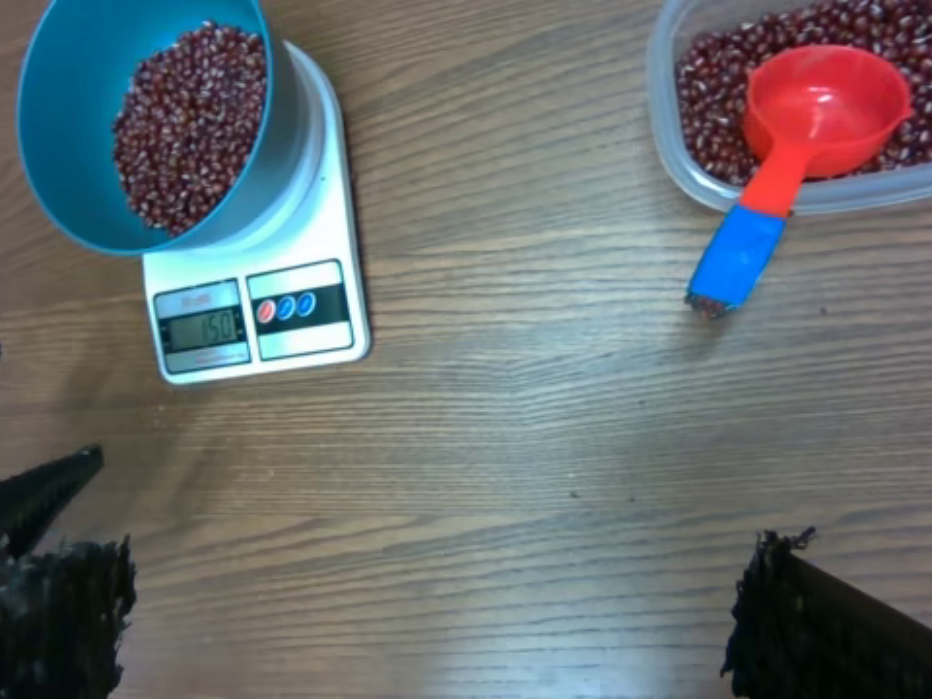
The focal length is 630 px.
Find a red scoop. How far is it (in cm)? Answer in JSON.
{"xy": [826, 90], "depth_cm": 29.8}
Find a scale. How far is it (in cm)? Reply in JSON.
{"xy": [257, 311], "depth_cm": 40.0}
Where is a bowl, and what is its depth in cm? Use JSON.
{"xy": [98, 35], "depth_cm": 36.5}
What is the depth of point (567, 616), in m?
0.358
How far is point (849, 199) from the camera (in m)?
0.261
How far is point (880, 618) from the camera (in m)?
0.070
